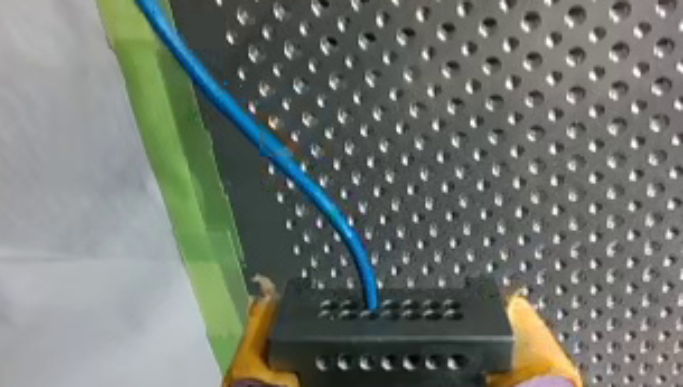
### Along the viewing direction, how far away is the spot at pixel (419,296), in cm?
12.2

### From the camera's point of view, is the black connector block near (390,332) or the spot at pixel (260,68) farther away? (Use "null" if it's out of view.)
spot at pixel (260,68)

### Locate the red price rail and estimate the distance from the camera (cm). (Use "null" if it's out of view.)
null

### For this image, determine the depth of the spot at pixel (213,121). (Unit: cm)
38.9

